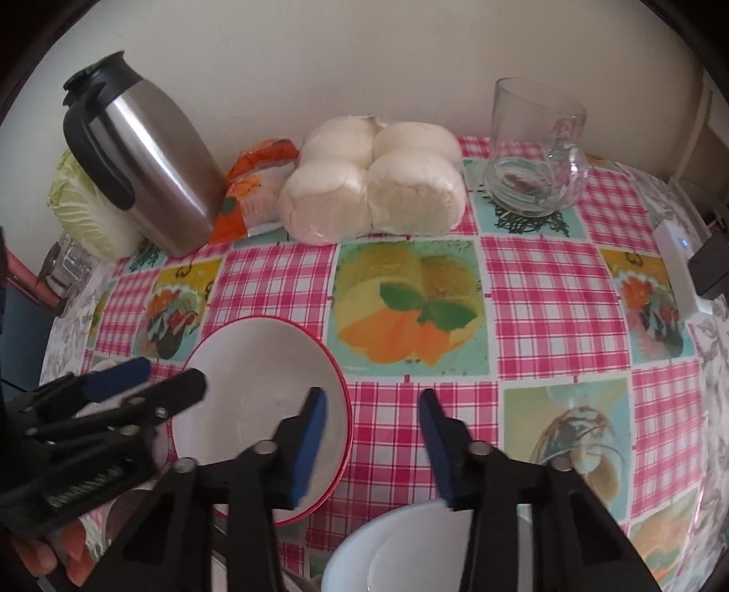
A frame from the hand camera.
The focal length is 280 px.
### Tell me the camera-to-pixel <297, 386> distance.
18.6cm

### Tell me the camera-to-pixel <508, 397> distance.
16.1cm

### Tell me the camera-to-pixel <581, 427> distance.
14.1cm

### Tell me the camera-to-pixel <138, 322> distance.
25.0cm

